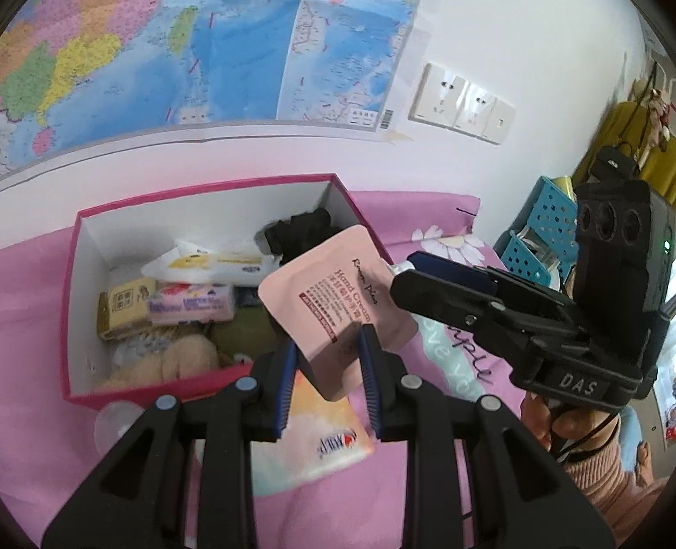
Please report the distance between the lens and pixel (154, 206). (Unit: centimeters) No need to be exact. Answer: 21 centimeters
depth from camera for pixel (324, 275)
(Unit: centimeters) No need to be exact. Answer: 13 centimeters
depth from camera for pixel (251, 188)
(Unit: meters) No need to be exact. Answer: 0.25 meters
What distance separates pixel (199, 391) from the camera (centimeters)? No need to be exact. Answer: 15 centimeters
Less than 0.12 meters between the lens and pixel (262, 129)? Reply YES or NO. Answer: NO
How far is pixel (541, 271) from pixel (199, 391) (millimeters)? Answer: 881 millimeters
